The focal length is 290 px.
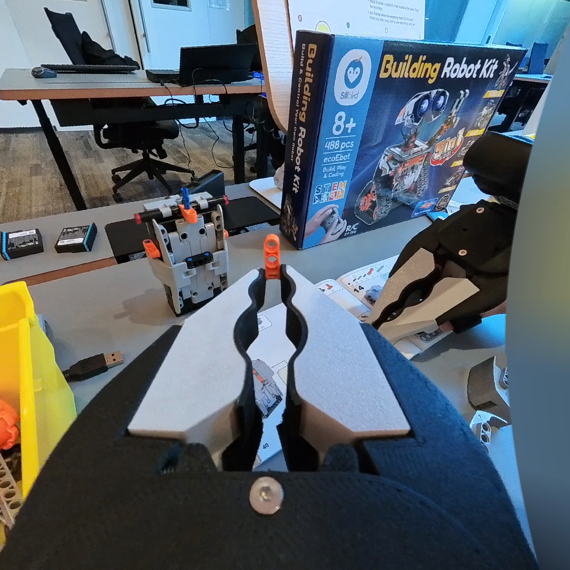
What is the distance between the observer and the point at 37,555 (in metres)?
0.04

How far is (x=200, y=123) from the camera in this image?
13.651ft

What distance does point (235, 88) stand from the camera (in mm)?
1427

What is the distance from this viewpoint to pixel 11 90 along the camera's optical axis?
1.04 meters

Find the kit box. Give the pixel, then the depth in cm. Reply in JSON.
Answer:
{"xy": [392, 138], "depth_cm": 36.3}

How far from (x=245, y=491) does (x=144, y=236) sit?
416 millimetres

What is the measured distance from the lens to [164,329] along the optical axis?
0.28 metres

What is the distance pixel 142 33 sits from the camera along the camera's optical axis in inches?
130.35

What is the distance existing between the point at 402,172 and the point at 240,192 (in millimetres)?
284

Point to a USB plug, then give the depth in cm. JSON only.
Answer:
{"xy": [96, 362], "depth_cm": 23.2}

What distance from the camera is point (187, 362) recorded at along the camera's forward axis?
80mm

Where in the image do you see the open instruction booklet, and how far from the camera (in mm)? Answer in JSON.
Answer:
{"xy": [268, 379], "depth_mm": 240}

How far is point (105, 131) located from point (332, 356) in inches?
93.41

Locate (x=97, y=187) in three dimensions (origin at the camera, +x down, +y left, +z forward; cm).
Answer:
(-75.9, 148.5, 223.8)

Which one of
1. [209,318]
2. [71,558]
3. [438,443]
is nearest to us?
[71,558]

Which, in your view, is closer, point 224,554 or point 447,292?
point 224,554

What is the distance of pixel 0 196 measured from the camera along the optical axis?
2024 millimetres

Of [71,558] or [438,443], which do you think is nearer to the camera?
[71,558]

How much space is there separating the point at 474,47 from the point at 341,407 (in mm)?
452

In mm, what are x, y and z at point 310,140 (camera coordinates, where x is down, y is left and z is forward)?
(-153, -26, 312)
